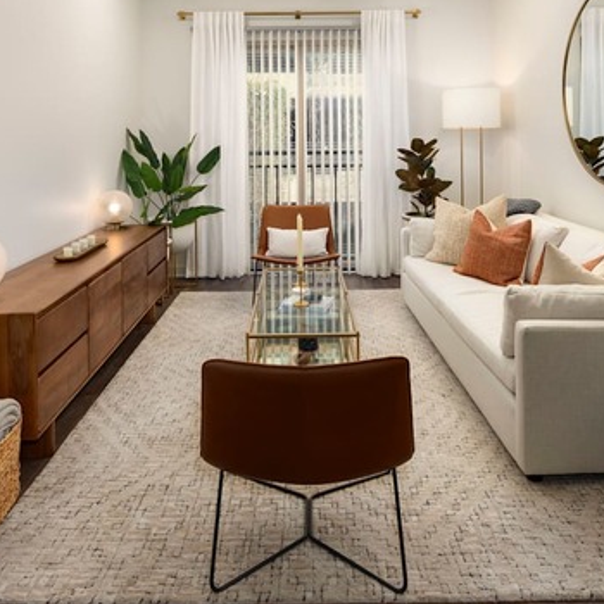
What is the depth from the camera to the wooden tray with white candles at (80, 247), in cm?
371.9
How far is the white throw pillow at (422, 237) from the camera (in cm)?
477.7
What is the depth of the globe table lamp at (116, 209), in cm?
475.0
